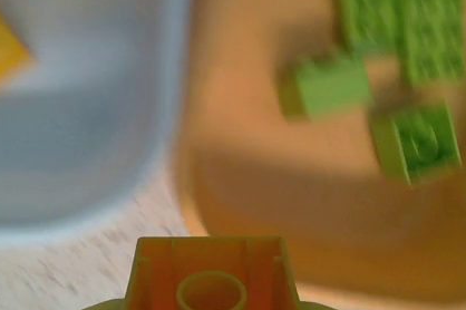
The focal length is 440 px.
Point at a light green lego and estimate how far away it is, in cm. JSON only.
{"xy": [414, 138], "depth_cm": 20.9}
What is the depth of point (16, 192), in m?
0.20
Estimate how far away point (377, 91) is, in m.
0.23
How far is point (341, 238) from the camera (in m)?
0.23
